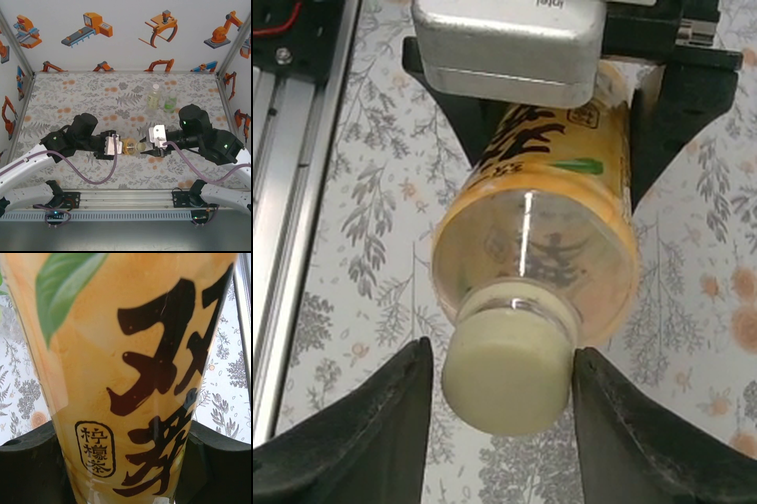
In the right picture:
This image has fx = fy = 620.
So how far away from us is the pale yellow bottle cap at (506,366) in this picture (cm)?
13.6 centimeters
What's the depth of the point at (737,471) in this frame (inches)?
2.9 inches
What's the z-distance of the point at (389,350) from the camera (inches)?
17.7 inches
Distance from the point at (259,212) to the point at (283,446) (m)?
0.402 meters
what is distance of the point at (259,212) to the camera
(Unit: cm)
45.4 centimeters
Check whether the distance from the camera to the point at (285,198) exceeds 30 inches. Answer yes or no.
No
